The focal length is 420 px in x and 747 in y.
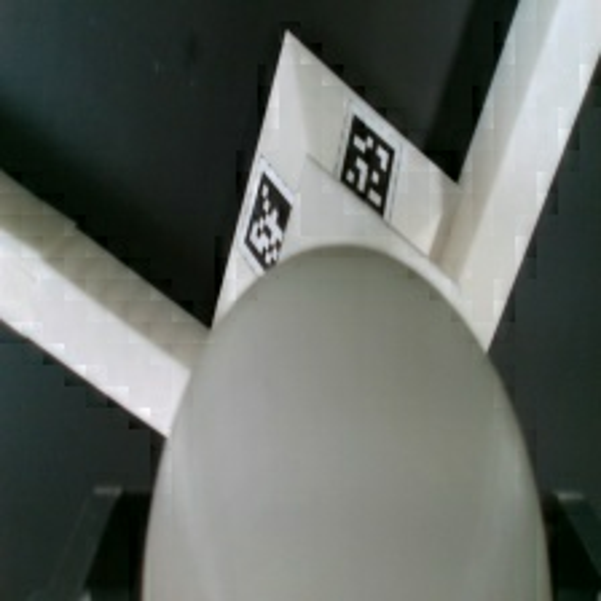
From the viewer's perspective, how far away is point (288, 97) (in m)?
0.176

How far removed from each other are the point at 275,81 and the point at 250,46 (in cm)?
1.6

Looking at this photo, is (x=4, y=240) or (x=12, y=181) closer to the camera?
(x=4, y=240)

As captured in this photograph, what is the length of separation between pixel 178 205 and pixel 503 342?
0.533ft

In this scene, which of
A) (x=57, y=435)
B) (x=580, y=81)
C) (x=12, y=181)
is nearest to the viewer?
(x=580, y=81)

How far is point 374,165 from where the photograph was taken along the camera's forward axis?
0.179 metres

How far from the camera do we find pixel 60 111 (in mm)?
185

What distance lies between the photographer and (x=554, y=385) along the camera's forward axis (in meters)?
0.218

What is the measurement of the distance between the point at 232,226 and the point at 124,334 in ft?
0.177

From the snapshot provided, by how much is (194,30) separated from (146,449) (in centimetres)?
11.8

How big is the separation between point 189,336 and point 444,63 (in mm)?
133

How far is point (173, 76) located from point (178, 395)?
3.06 inches

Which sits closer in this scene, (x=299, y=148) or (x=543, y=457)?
(x=299, y=148)

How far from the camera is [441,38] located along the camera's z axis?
7.31 inches

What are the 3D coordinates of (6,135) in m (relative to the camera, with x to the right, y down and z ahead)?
(-0.131, -0.040, 0.186)

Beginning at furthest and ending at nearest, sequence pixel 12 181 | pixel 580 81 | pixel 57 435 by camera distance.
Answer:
1. pixel 57 435
2. pixel 12 181
3. pixel 580 81

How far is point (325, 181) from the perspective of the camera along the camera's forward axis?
0.133 meters

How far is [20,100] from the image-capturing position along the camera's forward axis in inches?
7.24

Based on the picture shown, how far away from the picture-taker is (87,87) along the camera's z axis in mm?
184

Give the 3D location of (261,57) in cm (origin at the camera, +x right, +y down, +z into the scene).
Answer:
(-1.9, -5.8, 18.4)

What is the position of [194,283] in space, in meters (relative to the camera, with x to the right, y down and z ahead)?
(-0.052, -0.003, 0.201)

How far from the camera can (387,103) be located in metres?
0.190

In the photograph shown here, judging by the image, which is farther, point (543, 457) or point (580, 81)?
point (543, 457)
